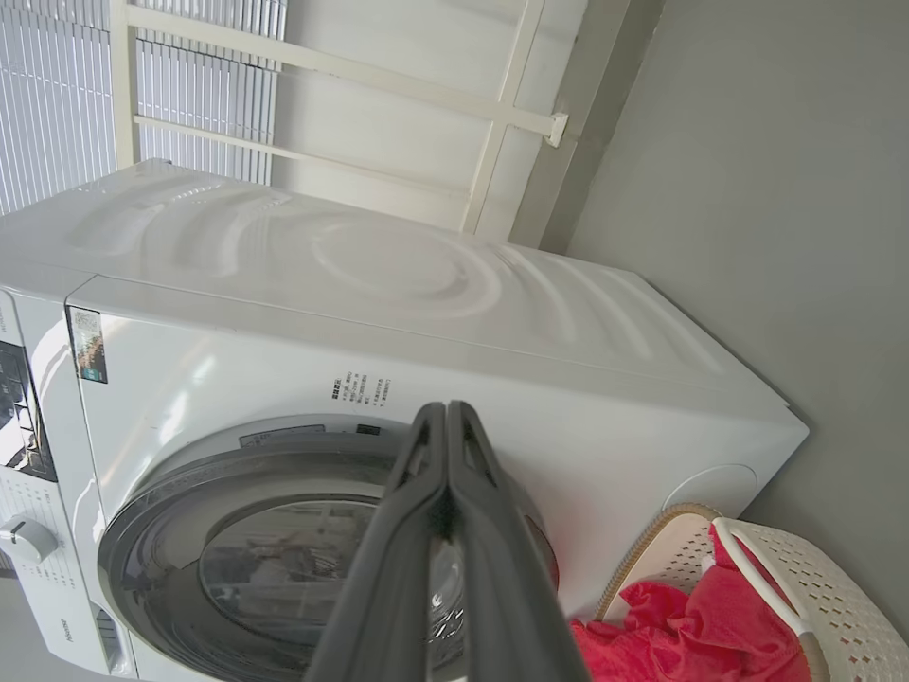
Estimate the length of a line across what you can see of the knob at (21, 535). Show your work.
True span ≈ 5.3 cm
Endpoints: (7, 521), (44, 558)
Apparent span = √((44 - 7)² + (558 - 521)²) = 52 px
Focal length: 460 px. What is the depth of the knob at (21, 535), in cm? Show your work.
Depth = focal length · true span / apparent span = 460 · 5.3 / 52 = 46.9 cm
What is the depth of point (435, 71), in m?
1.105
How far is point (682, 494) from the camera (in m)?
0.478
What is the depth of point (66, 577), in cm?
50.2
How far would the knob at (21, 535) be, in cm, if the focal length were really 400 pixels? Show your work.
Depth = focal length · true span / apparent span = 400 · 5.3 / 52 = 40.8 cm
